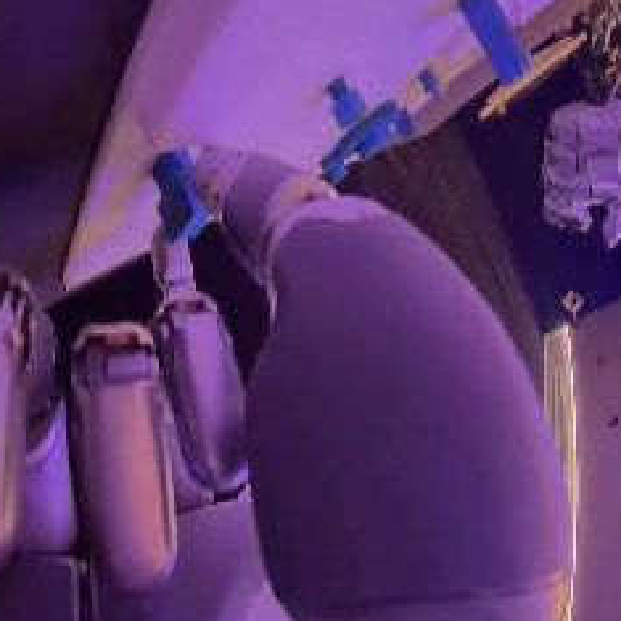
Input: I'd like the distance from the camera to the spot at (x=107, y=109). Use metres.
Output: 0.090 metres
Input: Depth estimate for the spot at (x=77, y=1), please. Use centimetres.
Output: 5.5 centimetres
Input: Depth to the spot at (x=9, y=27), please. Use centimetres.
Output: 4.6 centimetres
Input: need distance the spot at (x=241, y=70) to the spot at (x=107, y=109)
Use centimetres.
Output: 4.4 centimetres
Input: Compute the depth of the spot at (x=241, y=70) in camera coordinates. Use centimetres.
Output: 8.5 centimetres
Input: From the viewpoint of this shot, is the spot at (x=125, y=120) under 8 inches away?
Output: yes
